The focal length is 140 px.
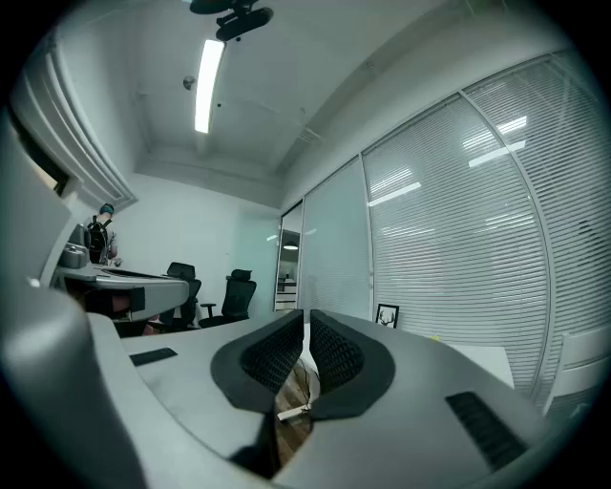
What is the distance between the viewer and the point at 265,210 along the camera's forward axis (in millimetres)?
2812

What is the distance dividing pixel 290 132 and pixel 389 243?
2.193 m

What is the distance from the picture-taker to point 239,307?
5.950ft

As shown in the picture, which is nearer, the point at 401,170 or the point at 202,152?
the point at 401,170

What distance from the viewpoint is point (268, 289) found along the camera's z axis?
2.586 meters

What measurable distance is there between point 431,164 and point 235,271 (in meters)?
2.547

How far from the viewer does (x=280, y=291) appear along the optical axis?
2.668 metres

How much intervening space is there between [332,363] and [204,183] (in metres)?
3.125

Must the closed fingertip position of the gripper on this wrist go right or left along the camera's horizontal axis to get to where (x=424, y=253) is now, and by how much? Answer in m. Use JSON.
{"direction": "right", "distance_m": 0.716}

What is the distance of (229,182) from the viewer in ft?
8.191

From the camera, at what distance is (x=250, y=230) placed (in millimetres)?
2588

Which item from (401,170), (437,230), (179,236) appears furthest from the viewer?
(179,236)

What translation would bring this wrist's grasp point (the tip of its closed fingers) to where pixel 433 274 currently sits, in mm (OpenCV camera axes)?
(736, 137, 559)

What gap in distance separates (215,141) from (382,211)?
301.5cm

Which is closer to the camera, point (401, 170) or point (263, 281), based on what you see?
point (401, 170)

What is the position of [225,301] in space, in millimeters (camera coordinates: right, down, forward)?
(-1221, 887, 1884)

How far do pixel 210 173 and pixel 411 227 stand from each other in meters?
3.208

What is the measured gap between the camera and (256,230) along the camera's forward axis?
2.642m

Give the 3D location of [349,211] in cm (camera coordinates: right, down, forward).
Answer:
(40.2, -29.0, 133.1)

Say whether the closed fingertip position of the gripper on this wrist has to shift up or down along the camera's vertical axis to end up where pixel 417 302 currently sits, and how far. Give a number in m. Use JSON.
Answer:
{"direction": "down", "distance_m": 0.313}

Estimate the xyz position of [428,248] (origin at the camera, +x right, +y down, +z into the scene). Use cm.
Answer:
(72.5, 4.2, 71.9)

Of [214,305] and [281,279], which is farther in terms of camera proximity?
[281,279]

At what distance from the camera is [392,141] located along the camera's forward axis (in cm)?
98.2

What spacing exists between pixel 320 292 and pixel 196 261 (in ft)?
6.754

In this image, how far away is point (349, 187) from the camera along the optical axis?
1371mm

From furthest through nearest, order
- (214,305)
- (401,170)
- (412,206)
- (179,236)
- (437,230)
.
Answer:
(179,236) → (214,305) → (401,170) → (412,206) → (437,230)

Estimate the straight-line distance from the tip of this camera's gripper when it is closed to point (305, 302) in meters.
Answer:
1.725
